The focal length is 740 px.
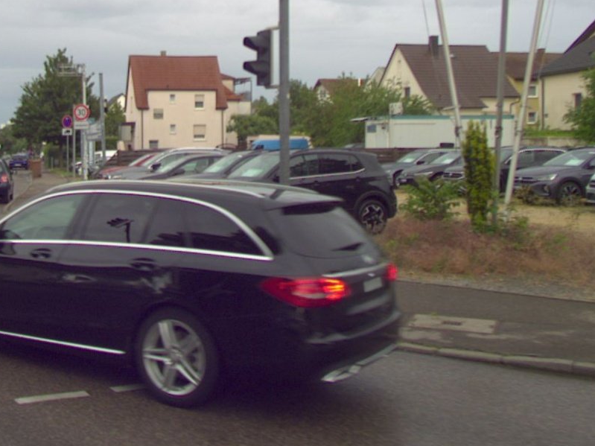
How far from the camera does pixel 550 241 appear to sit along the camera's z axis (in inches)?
433

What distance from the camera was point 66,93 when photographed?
53.5 metres

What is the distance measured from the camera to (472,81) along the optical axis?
197ft

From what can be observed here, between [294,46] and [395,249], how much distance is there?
419 centimetres

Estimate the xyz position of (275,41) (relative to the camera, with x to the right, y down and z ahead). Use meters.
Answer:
(-0.24, -1.90, 8.01)

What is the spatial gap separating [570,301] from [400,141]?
26.6m

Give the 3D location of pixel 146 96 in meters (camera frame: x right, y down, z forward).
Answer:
(-14.20, -11.62, 68.74)

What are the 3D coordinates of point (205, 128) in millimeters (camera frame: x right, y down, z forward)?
(-8815, -8712, 70311)

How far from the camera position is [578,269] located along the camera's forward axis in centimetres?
1025

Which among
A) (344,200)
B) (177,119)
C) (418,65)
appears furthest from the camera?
(177,119)

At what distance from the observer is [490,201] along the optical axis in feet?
36.2

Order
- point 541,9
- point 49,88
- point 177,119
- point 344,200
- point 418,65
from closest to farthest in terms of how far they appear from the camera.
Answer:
point 344,200
point 541,9
point 49,88
point 418,65
point 177,119

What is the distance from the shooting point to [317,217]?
484cm

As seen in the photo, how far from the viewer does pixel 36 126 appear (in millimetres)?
53141

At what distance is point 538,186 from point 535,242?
77 cm

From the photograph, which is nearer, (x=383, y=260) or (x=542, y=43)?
(x=383, y=260)

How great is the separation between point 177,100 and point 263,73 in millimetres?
62500

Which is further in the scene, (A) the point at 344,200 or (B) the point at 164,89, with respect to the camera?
(B) the point at 164,89

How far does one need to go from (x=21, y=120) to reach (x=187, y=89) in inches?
793

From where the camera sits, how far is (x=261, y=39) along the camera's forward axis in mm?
8021

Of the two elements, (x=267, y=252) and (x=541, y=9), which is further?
(x=541, y=9)

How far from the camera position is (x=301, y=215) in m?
4.69

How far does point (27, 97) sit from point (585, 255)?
50906mm
